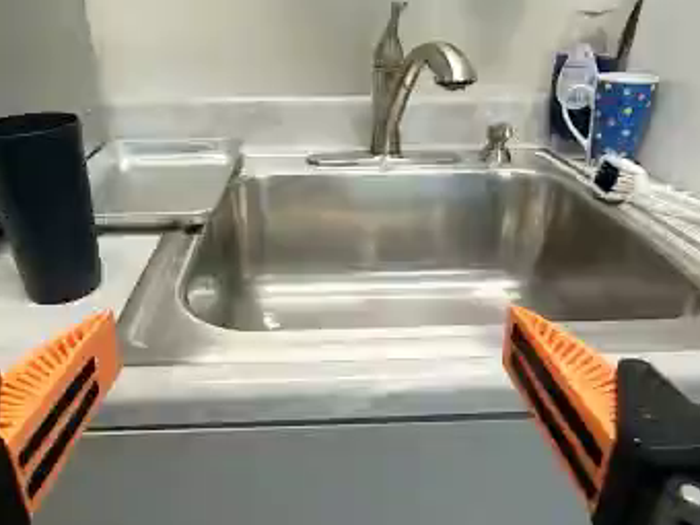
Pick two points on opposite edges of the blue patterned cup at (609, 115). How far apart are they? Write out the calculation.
Actual size ≈ 12.8 cm
Opposite edges: (600, 155), (619, 73)
Apparent size = √((619 - 600)² + (155 - 73)²) = 84 px
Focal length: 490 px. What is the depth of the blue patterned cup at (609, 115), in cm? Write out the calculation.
Distance = focal length × actual size / apparent size = 490 × 12.8 / 84 = 74.7 cm
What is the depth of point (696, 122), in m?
0.68
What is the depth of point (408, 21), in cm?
85.8
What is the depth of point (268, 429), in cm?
38.4
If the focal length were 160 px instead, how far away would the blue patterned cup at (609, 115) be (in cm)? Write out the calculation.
Distance = focal length × actual size / apparent size = 160 × 12.8 / 84 = 24.4 cm
